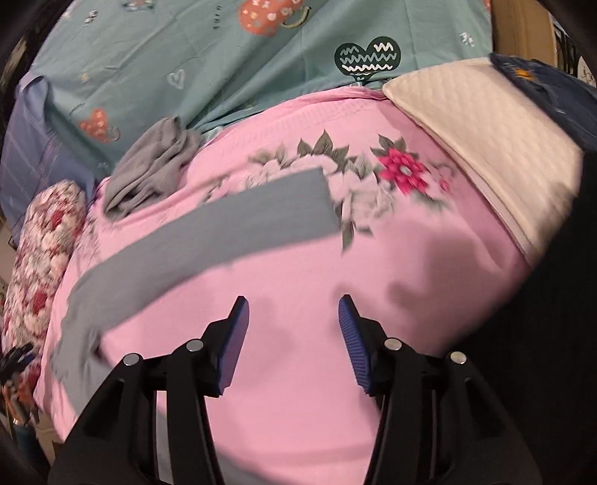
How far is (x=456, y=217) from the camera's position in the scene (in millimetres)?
219

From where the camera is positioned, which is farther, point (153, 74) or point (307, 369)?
point (153, 74)

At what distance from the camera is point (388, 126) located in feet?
1.01

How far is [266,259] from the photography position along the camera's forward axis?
25.1 cm

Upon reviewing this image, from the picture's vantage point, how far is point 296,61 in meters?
0.36

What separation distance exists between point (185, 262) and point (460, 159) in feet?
1.27

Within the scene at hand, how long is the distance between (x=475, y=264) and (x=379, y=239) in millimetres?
113

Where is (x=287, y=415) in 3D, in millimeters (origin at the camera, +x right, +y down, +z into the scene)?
(-8, 146, 154)

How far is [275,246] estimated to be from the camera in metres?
0.26

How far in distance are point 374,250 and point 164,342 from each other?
0.873 feet

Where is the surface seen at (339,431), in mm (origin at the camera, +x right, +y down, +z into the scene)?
(35, 151, 135)

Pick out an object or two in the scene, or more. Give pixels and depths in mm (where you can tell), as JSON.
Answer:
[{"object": "teal patterned sheet", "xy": [223, 56], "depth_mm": 331}, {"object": "white quilted pillow", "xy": [485, 141]}]

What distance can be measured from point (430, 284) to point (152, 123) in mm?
674

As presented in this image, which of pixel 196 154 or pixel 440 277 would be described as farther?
pixel 196 154

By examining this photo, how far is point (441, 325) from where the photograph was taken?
165 millimetres

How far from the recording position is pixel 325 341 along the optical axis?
0.19m

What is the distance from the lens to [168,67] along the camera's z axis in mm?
338

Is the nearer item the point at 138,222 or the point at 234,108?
the point at 138,222
